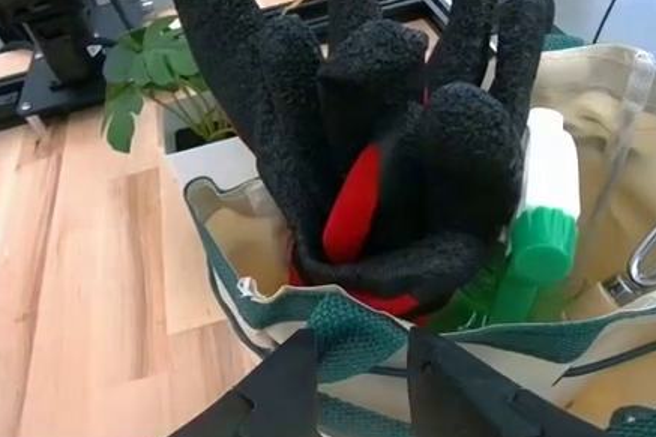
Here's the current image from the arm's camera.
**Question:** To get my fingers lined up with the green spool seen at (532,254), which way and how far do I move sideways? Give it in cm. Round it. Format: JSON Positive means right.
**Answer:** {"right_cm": 4}

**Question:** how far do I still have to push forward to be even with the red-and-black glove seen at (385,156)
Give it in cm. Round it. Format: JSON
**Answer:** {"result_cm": 3}

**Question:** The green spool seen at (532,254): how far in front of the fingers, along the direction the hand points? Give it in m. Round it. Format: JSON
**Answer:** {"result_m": 0.02}

